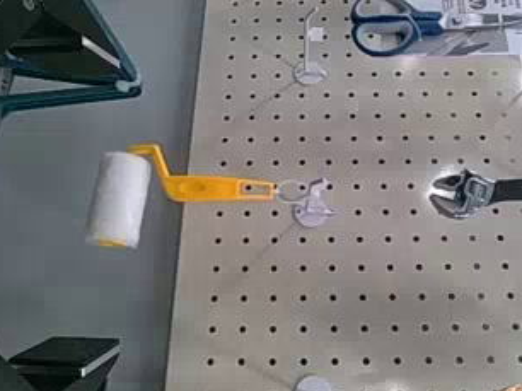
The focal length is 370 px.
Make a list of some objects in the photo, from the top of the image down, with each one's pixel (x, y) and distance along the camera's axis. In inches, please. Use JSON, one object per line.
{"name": "metal pegboard hook", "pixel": [307, 72], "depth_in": 17.4}
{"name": "yellow paint roller", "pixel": [123, 181], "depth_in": 12.2}
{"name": "metal pegboard hook", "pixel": [309, 210], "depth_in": 15.2}

